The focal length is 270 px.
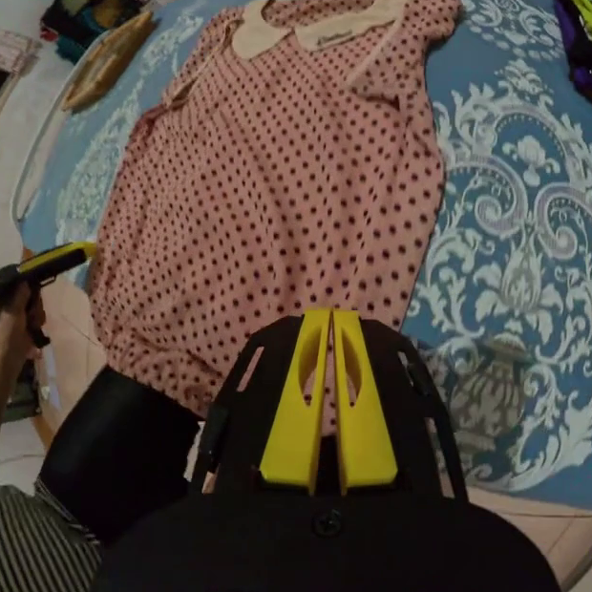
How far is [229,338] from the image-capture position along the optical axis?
0.372 m

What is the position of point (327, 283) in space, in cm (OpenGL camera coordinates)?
(3.8, 1.7, -32.9)

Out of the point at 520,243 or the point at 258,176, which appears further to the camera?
the point at 258,176

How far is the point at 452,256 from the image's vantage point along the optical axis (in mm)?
289

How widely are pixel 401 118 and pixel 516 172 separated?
0.585 feet

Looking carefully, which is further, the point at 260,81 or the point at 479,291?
the point at 260,81

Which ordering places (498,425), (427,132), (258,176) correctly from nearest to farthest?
1. (498,425)
2. (427,132)
3. (258,176)

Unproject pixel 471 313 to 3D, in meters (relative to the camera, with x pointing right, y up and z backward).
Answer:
(0.207, -0.018, -0.273)

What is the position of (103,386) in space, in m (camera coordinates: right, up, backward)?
(-0.333, -0.143, -0.377)

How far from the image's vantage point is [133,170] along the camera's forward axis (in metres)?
0.550

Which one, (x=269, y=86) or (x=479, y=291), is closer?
(x=479, y=291)

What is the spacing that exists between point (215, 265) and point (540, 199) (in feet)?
1.571

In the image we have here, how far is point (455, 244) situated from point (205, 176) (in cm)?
41.0

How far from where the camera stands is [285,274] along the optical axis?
34.3 centimetres

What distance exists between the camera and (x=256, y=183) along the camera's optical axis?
38.5 cm

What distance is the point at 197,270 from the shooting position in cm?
41.4

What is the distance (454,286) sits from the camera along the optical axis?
284mm

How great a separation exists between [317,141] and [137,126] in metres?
0.537

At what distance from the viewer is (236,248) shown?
389 millimetres

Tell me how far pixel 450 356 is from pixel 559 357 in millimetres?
150

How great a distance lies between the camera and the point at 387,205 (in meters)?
0.316

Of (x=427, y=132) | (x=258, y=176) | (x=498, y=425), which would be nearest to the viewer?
(x=498, y=425)

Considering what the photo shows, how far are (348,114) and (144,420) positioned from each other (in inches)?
22.58
